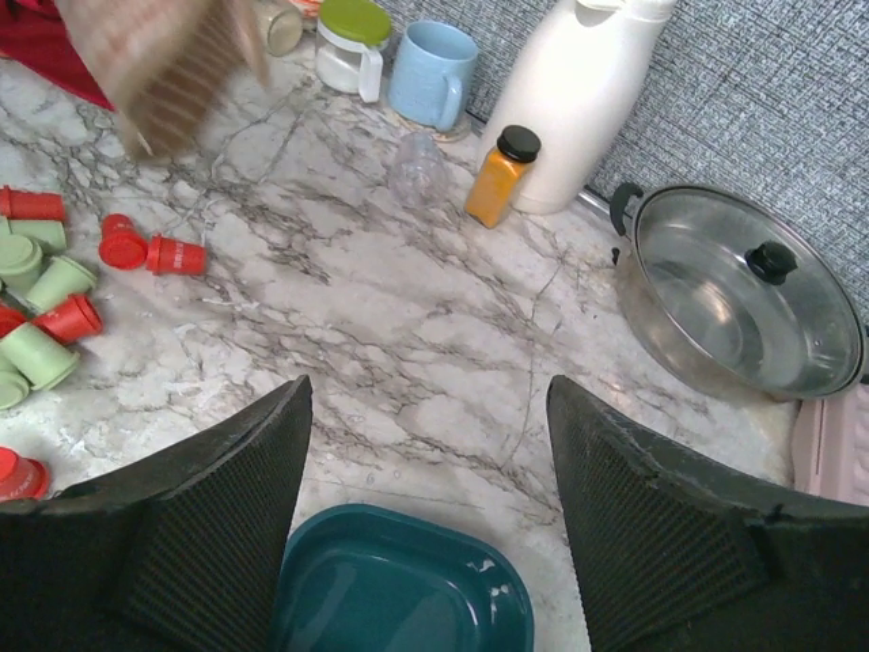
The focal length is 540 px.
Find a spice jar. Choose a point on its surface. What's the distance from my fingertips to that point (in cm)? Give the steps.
Where the fingertips would meet: pixel (416, 393), depth ~ 14.9 cm
Spice jar: pixel (513, 152), depth ~ 52.3 cm
Forward = object depth - fingertip depth = 52.3 - 14.9 = 37.4 cm
Right of the fingertips ~ 8.1 cm
Down from the fingertips ~ -19.1 cm
Distance = sqrt(forward**2 + right**2 + down**2) = sqrt(37.4**2 + 8.1**2 + (-19.1)**2) = 42.8 cm
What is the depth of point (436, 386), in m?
0.477
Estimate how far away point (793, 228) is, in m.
0.627
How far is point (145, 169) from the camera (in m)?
0.516
